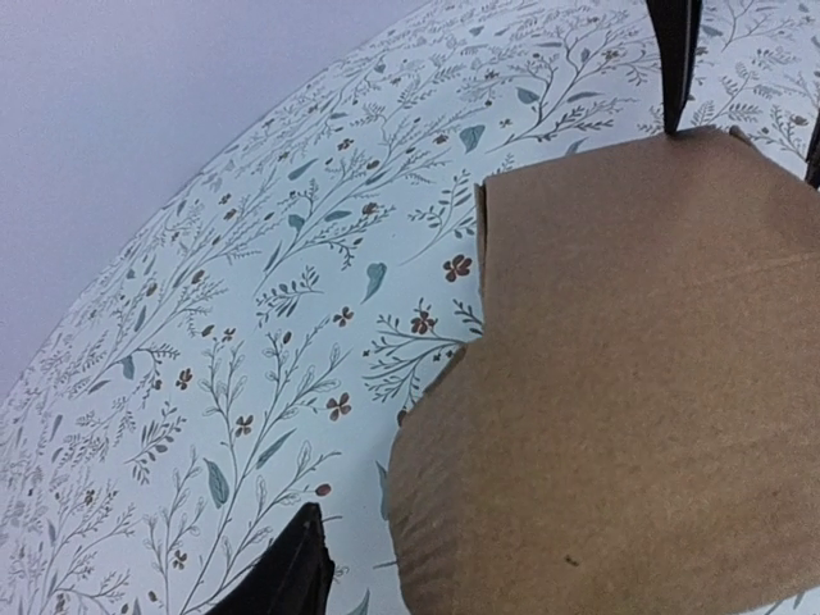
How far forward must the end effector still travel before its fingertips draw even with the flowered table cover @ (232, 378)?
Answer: 15 centimetres.
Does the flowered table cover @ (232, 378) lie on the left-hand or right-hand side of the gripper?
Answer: Left.
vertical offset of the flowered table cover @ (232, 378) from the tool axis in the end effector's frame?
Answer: 6 centimetres down.
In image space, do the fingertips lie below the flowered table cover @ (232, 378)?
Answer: Yes.
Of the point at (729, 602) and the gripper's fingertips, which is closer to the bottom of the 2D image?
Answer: The point at (729, 602).
